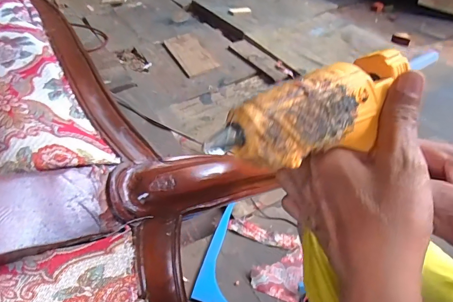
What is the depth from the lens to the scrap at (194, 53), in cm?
174.6
